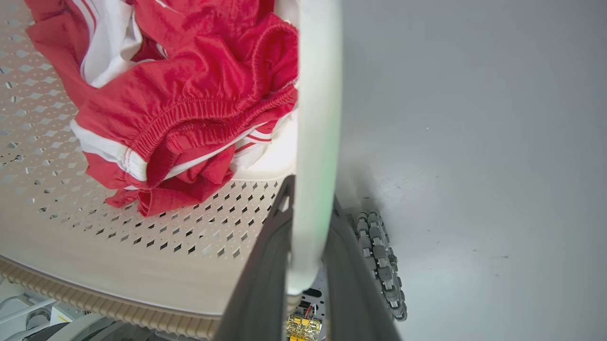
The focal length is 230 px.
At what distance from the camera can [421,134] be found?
17.36 inches

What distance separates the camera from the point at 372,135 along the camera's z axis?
0.460 metres

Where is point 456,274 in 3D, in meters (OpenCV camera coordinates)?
(0.366, 0.253, 0.535)

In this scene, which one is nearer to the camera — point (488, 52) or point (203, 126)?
point (203, 126)

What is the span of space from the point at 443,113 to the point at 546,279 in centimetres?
46.7

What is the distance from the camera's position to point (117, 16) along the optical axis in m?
0.194

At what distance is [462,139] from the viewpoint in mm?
429

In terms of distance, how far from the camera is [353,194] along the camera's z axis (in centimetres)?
51.4

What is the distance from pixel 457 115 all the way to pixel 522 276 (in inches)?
16.40

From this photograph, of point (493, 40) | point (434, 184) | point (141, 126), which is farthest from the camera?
point (434, 184)

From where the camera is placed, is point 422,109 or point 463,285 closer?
point 422,109

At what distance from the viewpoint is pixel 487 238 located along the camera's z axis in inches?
19.20

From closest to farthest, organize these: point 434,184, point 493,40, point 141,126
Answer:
point 141,126, point 493,40, point 434,184

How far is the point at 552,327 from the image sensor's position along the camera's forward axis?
53.5cm

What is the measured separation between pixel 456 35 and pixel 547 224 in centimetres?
42.5

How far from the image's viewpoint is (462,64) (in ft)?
1.267

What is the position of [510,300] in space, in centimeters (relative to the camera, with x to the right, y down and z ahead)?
(50.5, 32.2, 53.1)

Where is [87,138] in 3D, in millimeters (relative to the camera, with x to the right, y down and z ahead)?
(-174, -24, 185)

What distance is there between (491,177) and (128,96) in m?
0.573

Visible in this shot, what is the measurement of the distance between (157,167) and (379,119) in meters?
0.381

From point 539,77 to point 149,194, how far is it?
585 millimetres

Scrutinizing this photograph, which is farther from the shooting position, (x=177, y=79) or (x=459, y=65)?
(x=459, y=65)

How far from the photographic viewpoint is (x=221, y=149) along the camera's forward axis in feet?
0.677
